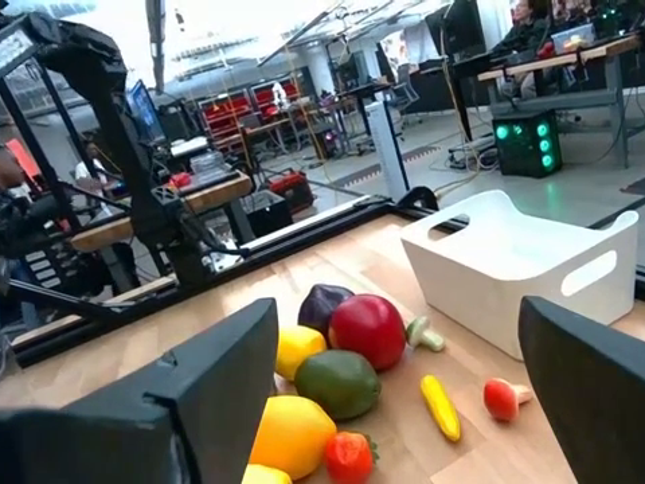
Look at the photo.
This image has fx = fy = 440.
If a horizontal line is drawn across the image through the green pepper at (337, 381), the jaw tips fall above it.
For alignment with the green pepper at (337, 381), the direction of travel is left.
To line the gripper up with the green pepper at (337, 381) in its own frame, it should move 2.6 centimeters left and 16.0 centimeters down.
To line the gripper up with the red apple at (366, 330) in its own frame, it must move 14.6 centimeters down.
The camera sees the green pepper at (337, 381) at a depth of 33.4 centimeters.
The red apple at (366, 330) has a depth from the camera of 37.6 centimeters.
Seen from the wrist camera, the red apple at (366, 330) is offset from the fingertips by 0.4 centimeters left.
